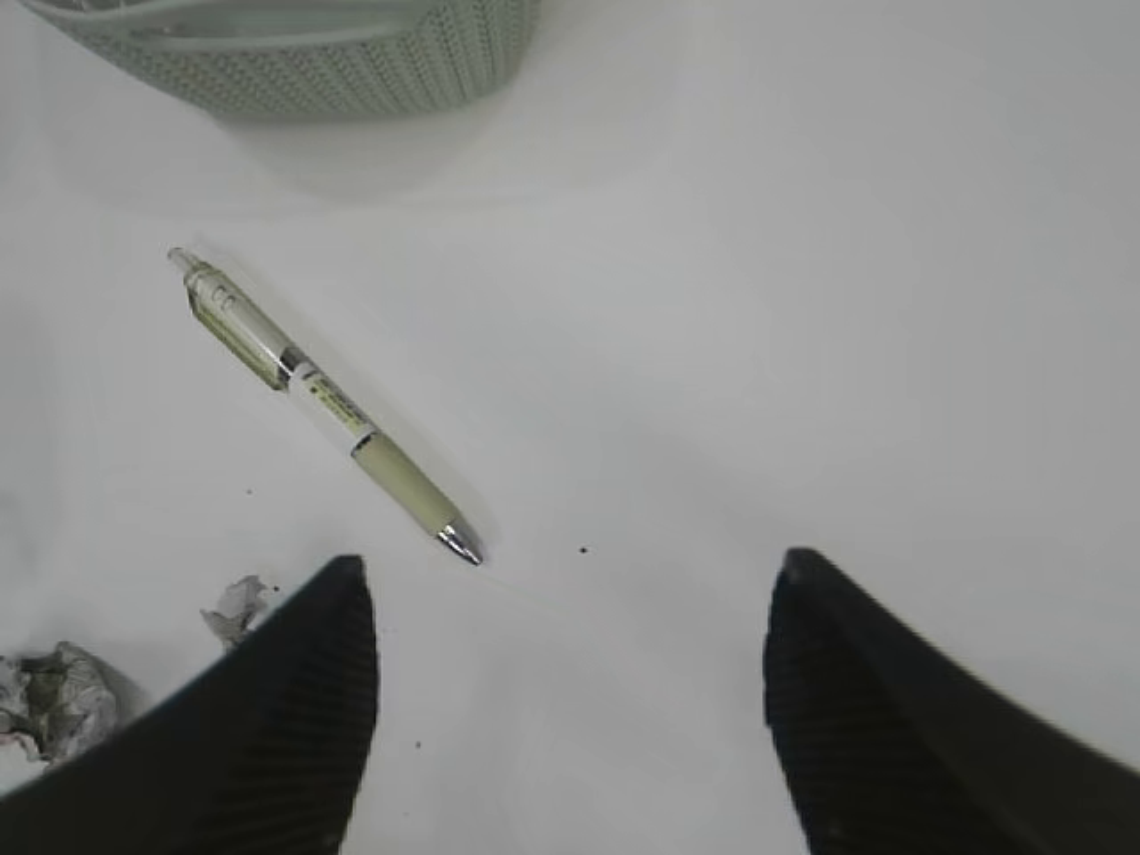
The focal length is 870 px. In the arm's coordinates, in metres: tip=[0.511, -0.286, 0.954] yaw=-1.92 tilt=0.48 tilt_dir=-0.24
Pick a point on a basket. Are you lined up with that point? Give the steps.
Basket: pixel (236, 57)
Spot straight below the gripper: (584, 497)
Offset right in the picture: about -0.092 m
Offset up in the picture: about 0.122 m
Picture right, in the arm's axes = (cos(yaw), sin(yaw)) = (cos(-1.92), sin(-1.92)) = (-0.342, -0.940)
Picture up, in the arm's axes = (-sin(yaw), cos(yaw)) = (0.940, -0.342)
Move = offset right * picture right + offset up * picture up = -0.092 * (-0.342, -0.940) + 0.122 * (0.940, -0.342) = (0.146, 0.045) m
Target = tip + move = (0.511, -0.286) + (0.146, 0.045) = (0.657, -0.241) m
Distance to move = sqrt(0.146^2 + 0.045^2) = 0.153 m
Lined up (within 0.02 m)? 0.153 >= 0.02, so no
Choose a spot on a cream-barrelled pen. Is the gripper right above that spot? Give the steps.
Cream-barrelled pen: pixel (227, 312)
Spot straight below the gripper: (584, 497)
Offset right in the picture: about -0.117 m
Offset up in the picture: about 0.062 m
Picture right, in the arm's axes = (cos(yaw), sin(yaw)) = (cos(-1.92), sin(-1.92)) = (-0.342, -0.940)
Picture up, in the arm's axes = (-sin(yaw), cos(yaw)) = (0.940, -0.342)
Move = offset right * picture right + offset up * picture up = -0.117 * (-0.342, -0.940) + 0.062 * (0.940, -0.342) = (0.098, 0.089) m
Target = tip + move = (0.511, -0.286) + (0.098, 0.089) = (0.609, -0.197) m
Distance to move = sqrt(0.098^2 + 0.089^2) = 0.132 m
Lined up (within 0.02 m)? 0.132 >= 0.02, so no
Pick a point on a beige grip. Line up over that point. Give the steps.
Beige grip: pixel (382, 458)
Spot straight below the gripper: (584, 497)
Offset right in the picture: about -0.065 m
Offset up in the picture: about 0.014 m
Picture right, in the arm's axes = (cos(yaw), sin(yaw)) = (cos(-1.92), sin(-1.92)) = (-0.342, -0.940)
Picture up, in the arm's axes = (-sin(yaw), cos(yaw)) = (0.940, -0.342)
Move = offset right * picture right + offset up * picture up = -0.065 * (-0.342, -0.940) + 0.014 * (0.940, -0.342) = (0.035, 0.056) m
Target = tip + move = (0.511, -0.286) + (0.035, 0.056) = (0.546, -0.230) m
Distance to move = sqrt(0.035^2 + 0.056^2) = 0.066 m
Lined up before the move (within 0.02 m)? 0.066 >= 0.02, so no
